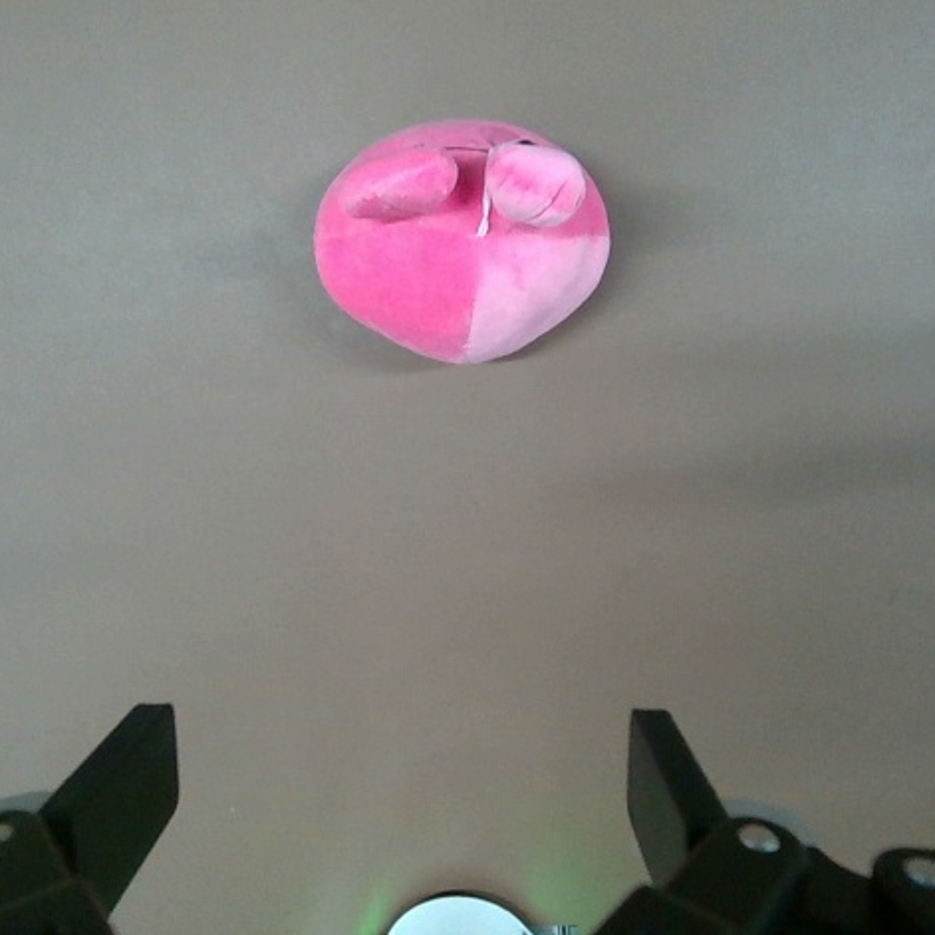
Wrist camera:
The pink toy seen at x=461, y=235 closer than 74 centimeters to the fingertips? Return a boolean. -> True
